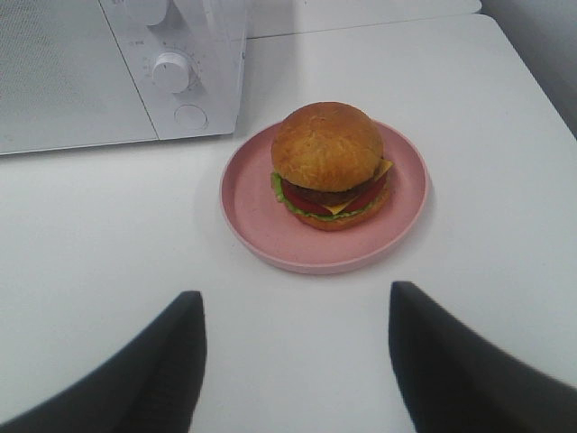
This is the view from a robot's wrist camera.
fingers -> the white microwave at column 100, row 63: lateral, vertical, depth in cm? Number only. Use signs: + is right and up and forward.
[-18.2, +3.7, +38.1]
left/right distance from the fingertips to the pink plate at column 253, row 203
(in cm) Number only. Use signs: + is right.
-3.0
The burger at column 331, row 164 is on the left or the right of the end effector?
right
